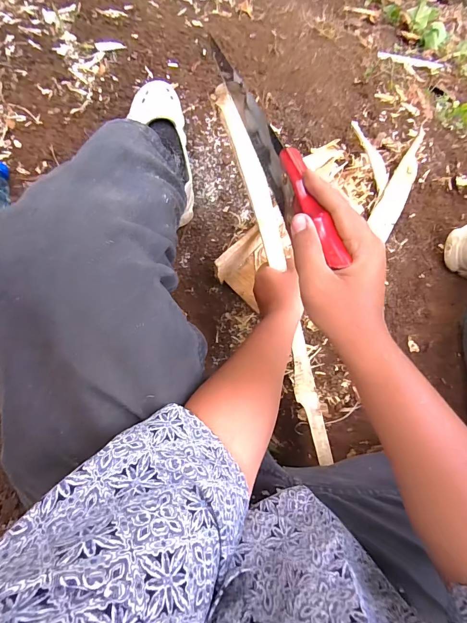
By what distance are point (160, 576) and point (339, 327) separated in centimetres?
20.3

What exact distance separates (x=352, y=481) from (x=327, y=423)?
0.180 m

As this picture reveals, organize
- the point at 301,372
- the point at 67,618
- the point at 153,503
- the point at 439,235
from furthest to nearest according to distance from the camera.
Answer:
the point at 439,235, the point at 301,372, the point at 153,503, the point at 67,618

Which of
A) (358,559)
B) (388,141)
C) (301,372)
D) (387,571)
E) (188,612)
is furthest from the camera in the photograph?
(388,141)

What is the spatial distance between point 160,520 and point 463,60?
2873mm

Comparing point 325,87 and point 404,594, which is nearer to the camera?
point 404,594

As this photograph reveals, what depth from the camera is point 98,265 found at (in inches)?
9.53

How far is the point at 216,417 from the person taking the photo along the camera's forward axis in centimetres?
29.2

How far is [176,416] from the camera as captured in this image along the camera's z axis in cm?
26.8

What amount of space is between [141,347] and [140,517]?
11.6 centimetres

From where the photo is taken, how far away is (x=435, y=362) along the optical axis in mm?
616

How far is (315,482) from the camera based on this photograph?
415mm

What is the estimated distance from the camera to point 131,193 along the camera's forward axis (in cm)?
33.3

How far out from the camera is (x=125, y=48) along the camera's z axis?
81.5cm

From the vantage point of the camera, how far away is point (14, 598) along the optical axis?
14.9 cm

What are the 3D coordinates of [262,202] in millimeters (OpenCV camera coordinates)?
(43, -160, 514)

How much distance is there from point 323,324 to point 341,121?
2.220 feet

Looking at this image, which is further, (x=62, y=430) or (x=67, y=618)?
(x=62, y=430)

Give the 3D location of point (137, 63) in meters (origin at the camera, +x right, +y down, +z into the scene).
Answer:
(-0.220, -0.569, 0.802)

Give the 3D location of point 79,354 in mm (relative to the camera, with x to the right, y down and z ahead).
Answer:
(-103, 29, 234)

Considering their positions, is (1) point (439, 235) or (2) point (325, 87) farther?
(2) point (325, 87)

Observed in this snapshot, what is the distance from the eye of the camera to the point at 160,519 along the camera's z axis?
0.195m

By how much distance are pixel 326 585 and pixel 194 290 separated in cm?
48.1
